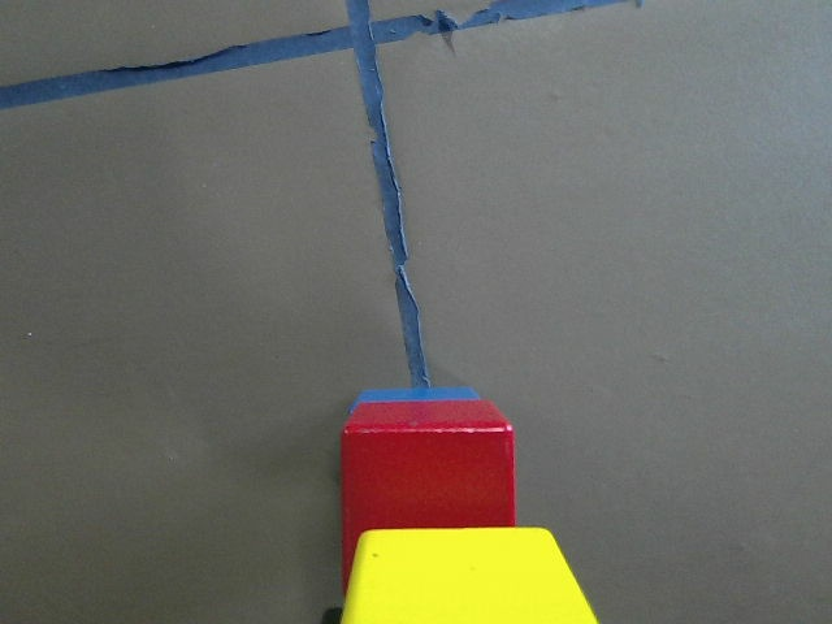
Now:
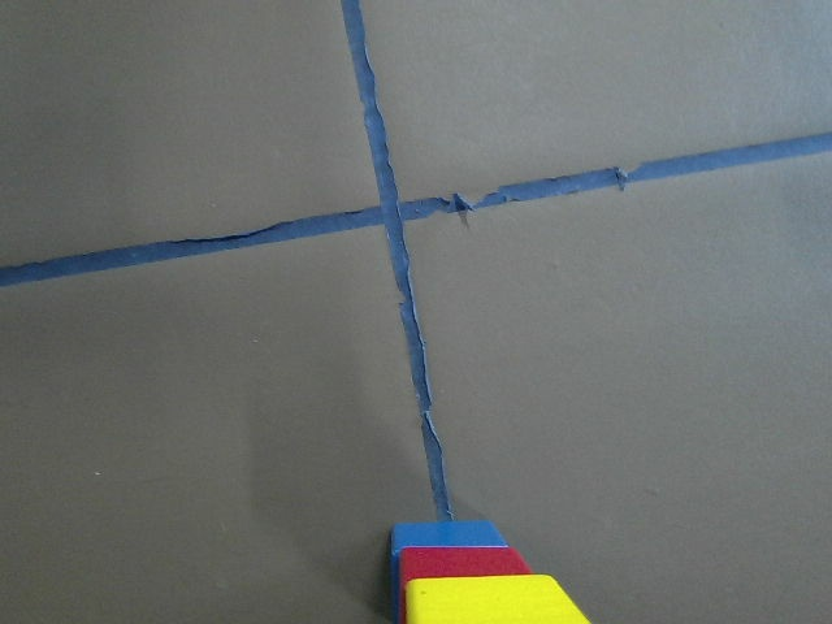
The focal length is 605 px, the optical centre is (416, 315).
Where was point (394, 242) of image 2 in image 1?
[364, 69]
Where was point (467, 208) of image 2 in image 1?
[452, 28]
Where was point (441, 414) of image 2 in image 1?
[418, 269]
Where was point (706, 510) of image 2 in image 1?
[722, 380]
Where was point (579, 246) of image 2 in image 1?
[584, 73]
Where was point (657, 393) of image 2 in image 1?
[670, 247]
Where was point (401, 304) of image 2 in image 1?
[372, 143]
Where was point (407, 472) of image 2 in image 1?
[379, 335]
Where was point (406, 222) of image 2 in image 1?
[379, 46]
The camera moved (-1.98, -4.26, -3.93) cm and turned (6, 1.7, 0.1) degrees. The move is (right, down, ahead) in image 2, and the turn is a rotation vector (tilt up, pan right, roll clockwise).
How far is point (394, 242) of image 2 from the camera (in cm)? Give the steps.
Same point in image 1: (364, 69)
Lens distortion: small
Corrected for the turn = (364, 69) rotated by (-6, -1.7, -0.1) degrees = (348, 140)
Parallax in y = 140 − 242 = -102 px
Pixels from centre = 140 − 315 = -175 px
Depth = (focal length × move down − pixels from centre × move ahead) ÷ parallax = (605 × (-4.26) − (-175) × (-3.93)) ÷ (-102) = (-2577.3 − 687.75) ÷ (-102) = -3265.05 ÷ (-102) = 32.0 cm
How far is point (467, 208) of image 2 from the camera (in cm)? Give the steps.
Same point in image 1: (452, 28)
Lens distortion: small
Corrected for the turn = (452, 28) rotated by (-6, -1.7, -0.1) degrees = (432, 102)
Parallax in y = 102 − 208 = -106 px
Pixels from centre = 102 − 315 = -213 px
Depth = (focal length × move down − pixels from centre × move ahead) ÷ parallax = (605 × (-4.26) − (-213) × (-3.93)) ÷ (-106) = (-2577.3 − 837.09) ÷ (-106) = -3414.39 ÷ (-106) = 32.2 cm
